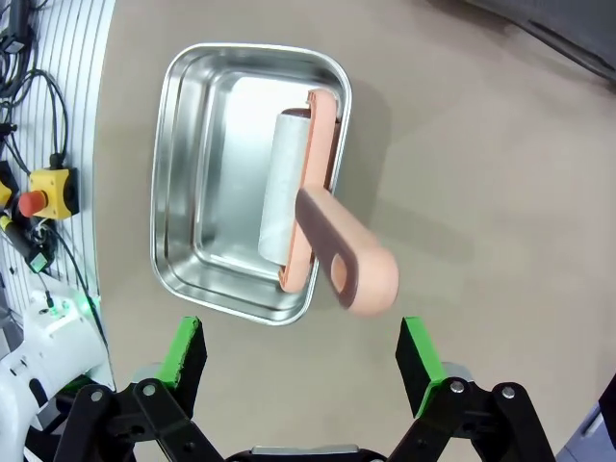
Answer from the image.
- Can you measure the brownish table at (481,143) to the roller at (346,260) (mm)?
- Roughly 179 mm
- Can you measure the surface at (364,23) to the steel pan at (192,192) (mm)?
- Roughly 190 mm
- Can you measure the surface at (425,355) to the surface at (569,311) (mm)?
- Roughly 244 mm
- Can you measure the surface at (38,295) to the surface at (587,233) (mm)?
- Roughly 883 mm
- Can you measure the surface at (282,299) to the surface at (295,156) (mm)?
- Roughly 108 mm
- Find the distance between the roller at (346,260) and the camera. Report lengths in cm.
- Roughly 11.6 cm
